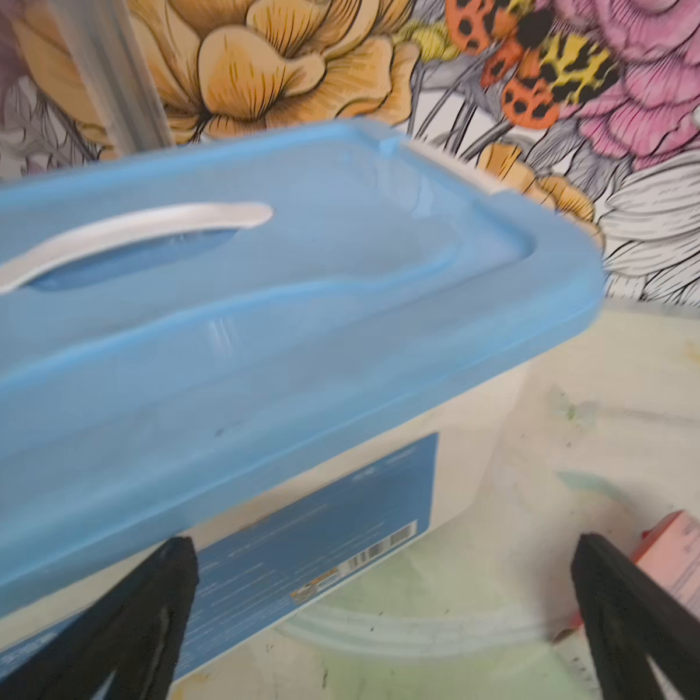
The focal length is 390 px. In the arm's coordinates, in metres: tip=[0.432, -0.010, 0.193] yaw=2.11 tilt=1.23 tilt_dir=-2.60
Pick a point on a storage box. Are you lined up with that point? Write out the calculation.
Storage box: pixel (91, 395)
Spot straight below the gripper: (388, 664)
Error right in the picture ~ -0.096 m
Error up in the picture ~ 0.047 m
Picture right, in the arm's axes = (cos(yaw), sin(yaw)) = (cos(2.11), sin(2.11)) = (-0.513, 0.858)
Picture up, in the arm's axes = (-sin(yaw), cos(yaw)) = (-0.858, -0.513)
Move = error right * picture right + error up * picture up = -0.096 * (-0.513, 0.858) + 0.047 * (-0.858, -0.513) = (0.009, -0.106) m
New position = tip + move = (0.432, -0.010) + (0.009, -0.106) = (0.441, -0.116) m
Distance to move = sqrt(0.009**2 + (-0.106)**2) = 0.106 m
Lined up (within 0.02 m)? 0.106 >= 0.02, so no
